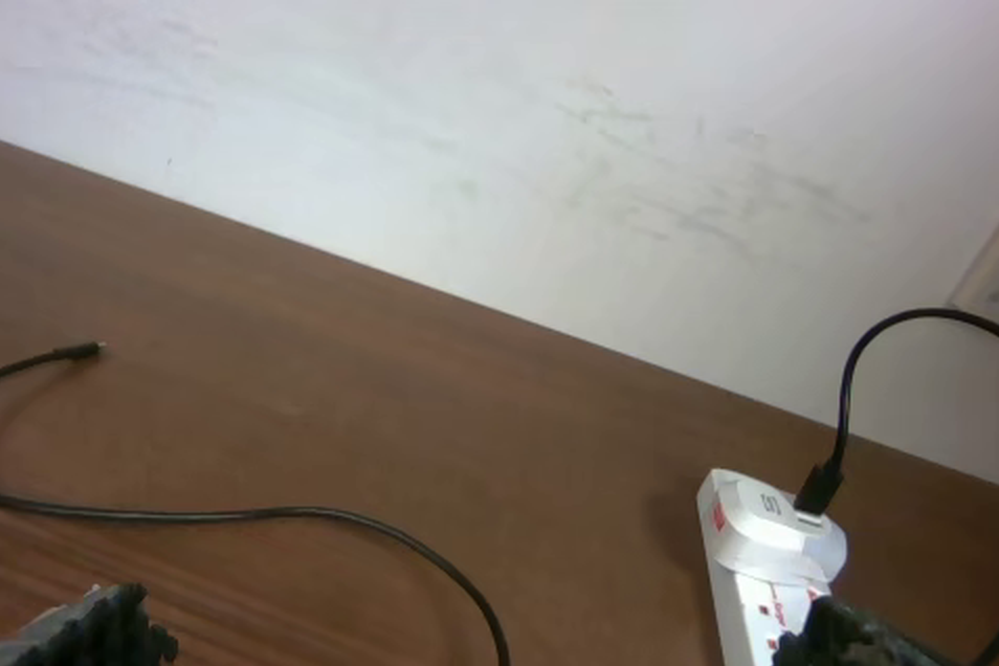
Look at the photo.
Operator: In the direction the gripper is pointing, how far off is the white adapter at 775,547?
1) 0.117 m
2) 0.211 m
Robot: 2
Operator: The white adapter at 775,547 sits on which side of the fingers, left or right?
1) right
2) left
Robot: 1
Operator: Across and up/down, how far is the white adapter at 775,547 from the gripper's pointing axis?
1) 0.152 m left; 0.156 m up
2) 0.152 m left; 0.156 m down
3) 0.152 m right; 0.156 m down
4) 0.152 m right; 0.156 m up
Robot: 3
